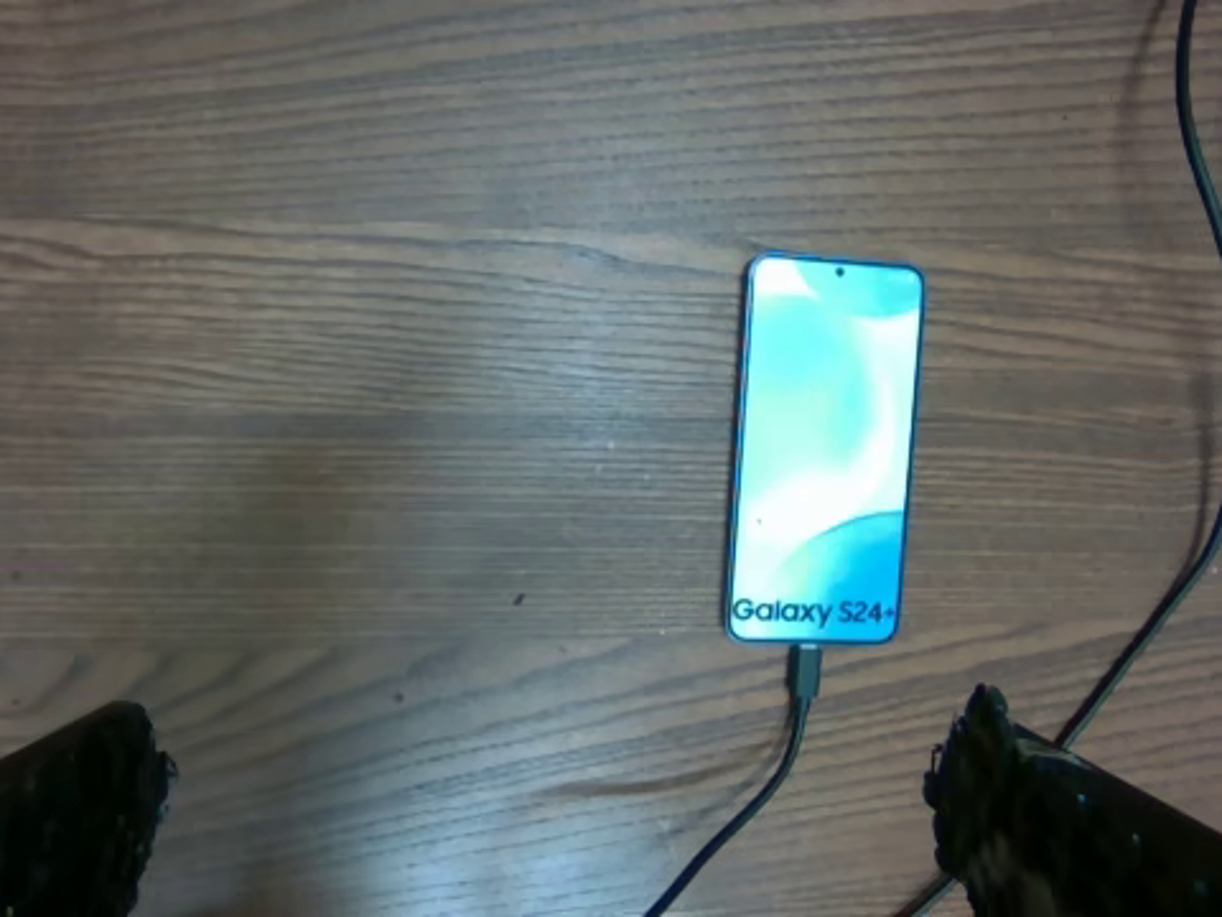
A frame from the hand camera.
width of the phone: 7.4 cm
the phone end-to-end length: 15.6 cm
the phone camera range: 33.4 cm
